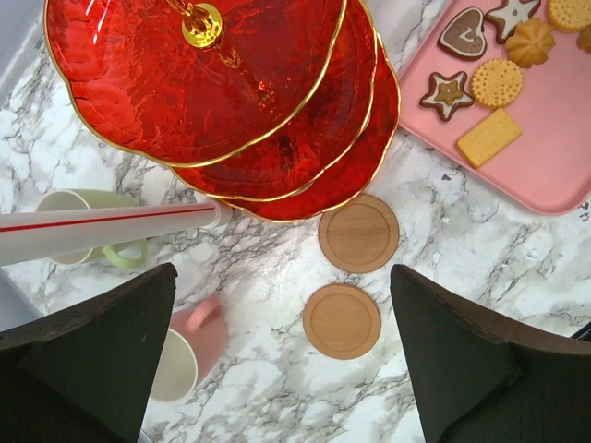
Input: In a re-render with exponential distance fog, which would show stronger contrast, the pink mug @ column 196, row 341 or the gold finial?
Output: the gold finial
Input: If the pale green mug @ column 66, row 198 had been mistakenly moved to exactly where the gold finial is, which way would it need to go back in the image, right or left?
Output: left
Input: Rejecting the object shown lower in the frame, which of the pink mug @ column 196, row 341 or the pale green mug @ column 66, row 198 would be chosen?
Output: the pale green mug
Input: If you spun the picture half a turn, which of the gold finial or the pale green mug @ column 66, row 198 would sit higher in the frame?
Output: the pale green mug
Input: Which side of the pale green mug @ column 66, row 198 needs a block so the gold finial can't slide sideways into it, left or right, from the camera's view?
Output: right
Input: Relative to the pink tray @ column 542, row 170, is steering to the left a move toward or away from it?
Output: away from
